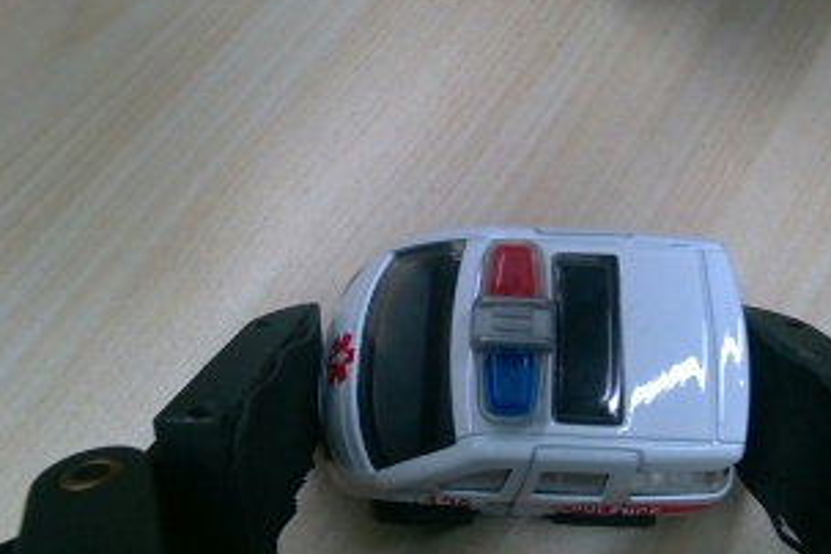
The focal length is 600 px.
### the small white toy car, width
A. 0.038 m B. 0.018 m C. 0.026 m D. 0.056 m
A. 0.038 m

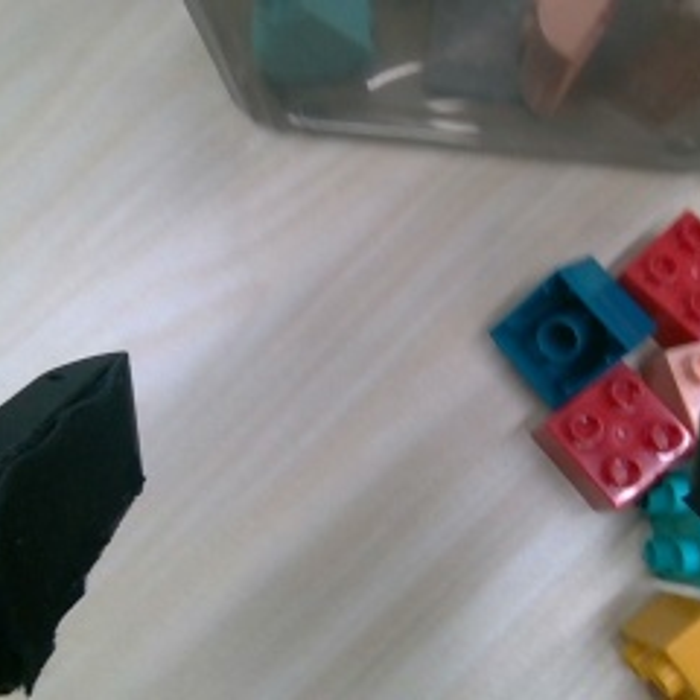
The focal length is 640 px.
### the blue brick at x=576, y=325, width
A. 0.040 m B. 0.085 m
A. 0.040 m

